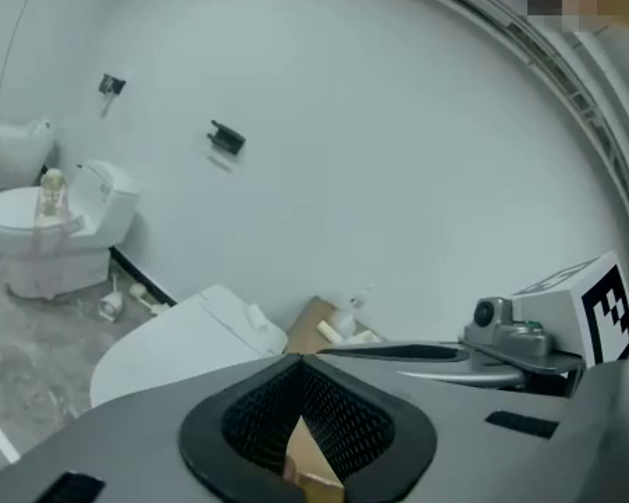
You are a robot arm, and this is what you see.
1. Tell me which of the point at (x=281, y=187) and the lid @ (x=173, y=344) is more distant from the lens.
The point at (x=281, y=187) sits farther back.
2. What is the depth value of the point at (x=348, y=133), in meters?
Roughly 0.902 meters from the viewpoint.
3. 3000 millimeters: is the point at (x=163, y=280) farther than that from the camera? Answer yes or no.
No.
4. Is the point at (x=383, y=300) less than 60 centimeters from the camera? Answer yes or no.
No.
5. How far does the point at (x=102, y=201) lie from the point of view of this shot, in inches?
That's 27.8 inches.
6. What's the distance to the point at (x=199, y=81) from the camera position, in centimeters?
88.5 centimeters.
